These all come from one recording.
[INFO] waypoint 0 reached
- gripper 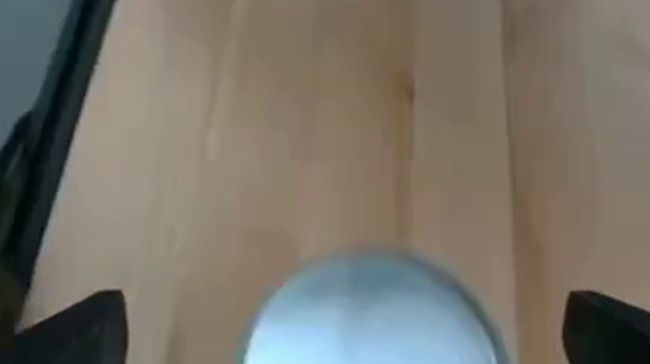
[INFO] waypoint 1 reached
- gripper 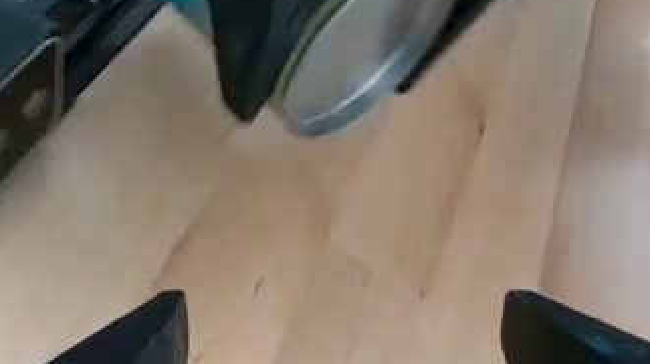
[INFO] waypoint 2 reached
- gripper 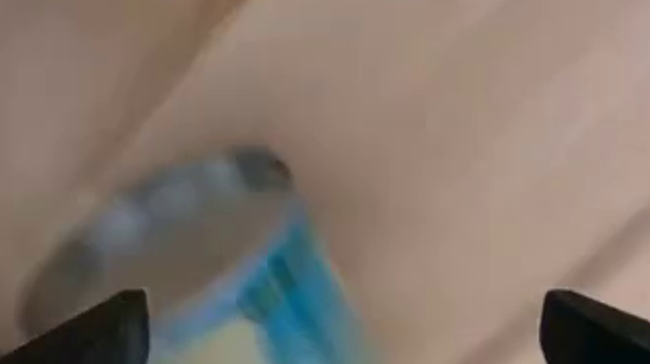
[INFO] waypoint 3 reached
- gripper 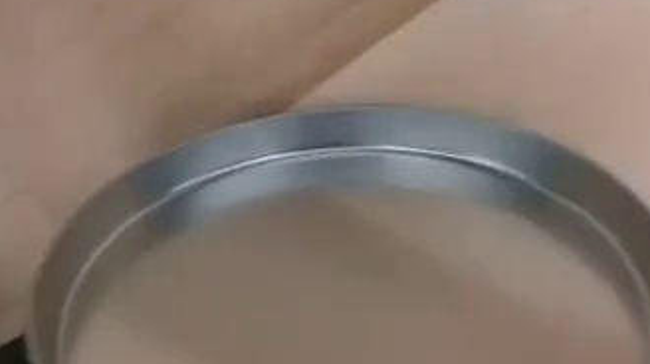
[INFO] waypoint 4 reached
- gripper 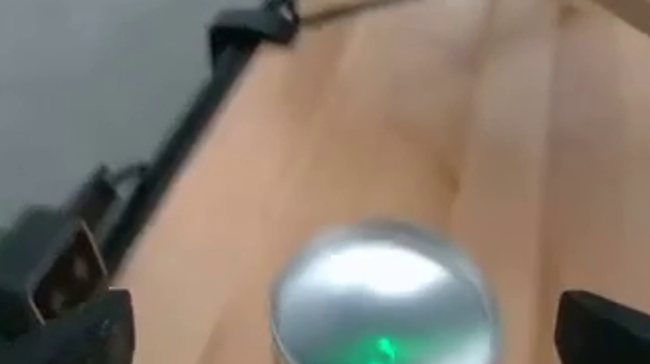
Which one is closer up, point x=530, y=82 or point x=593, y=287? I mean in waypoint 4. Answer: From the camera's viewpoint, the closer of point x=530, y=82 and point x=593, y=287 is point x=593, y=287.
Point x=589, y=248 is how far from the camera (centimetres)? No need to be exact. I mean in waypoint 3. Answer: The range from the camera to point x=589, y=248 is 9 centimeters.
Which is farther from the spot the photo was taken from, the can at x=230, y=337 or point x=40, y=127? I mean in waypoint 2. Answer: Of the can at x=230, y=337 and point x=40, y=127, the more distant from the viewpoint is point x=40, y=127.
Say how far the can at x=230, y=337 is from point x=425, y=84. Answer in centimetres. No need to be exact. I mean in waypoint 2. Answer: The straight-line distance between the can at x=230, y=337 and point x=425, y=84 is 8 centimeters.
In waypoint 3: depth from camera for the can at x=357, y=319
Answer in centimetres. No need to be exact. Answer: By my estimate, the can at x=357, y=319 is 8 centimeters from the camera.
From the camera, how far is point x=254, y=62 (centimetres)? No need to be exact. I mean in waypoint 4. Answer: The estimated depth of point x=254, y=62 from the camera is 44 centimeters.
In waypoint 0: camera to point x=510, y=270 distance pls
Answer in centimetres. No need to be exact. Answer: Along the camera's viewing axis, point x=510, y=270 is 28 centimeters out.
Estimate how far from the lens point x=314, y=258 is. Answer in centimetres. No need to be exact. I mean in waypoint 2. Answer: Measured from the camera, point x=314, y=258 is 15 centimeters away.
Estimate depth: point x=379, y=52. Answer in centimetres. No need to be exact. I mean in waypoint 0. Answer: In camera coordinates, point x=379, y=52 has a depth of 32 centimeters.
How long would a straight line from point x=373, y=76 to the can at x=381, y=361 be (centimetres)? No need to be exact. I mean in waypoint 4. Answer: From point x=373, y=76 to the can at x=381, y=361 it is 28 centimeters.
